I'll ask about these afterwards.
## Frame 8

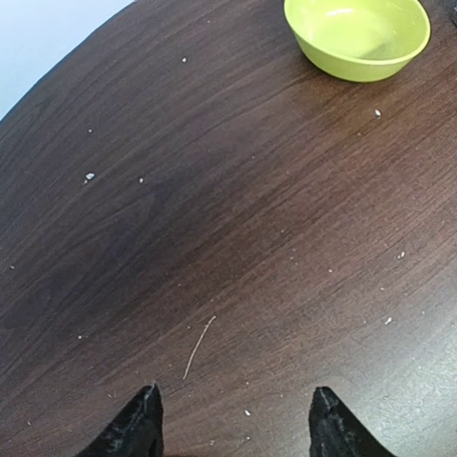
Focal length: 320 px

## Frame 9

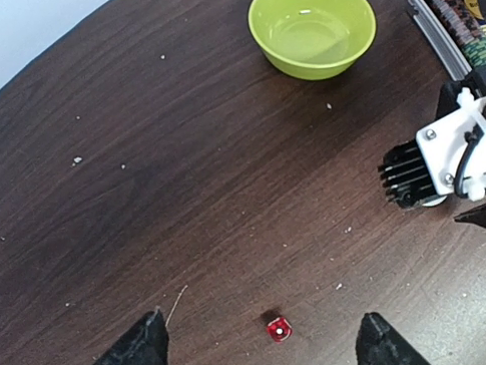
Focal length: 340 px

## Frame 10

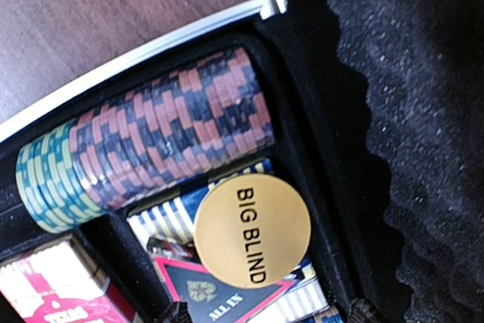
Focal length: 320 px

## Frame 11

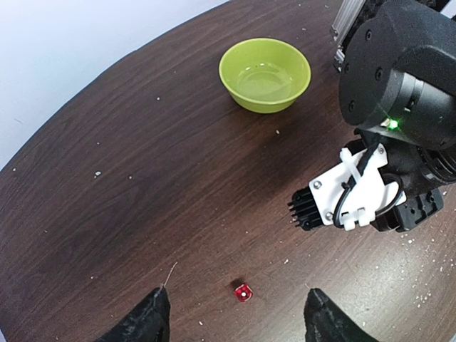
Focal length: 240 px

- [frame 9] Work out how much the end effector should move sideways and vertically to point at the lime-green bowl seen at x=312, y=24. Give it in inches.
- Right 2.0 inches, up 3.0 inches
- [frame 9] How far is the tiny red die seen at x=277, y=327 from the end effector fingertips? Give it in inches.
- 6.7 inches
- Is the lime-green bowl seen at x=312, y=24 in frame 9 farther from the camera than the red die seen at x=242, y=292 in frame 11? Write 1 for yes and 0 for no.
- 1
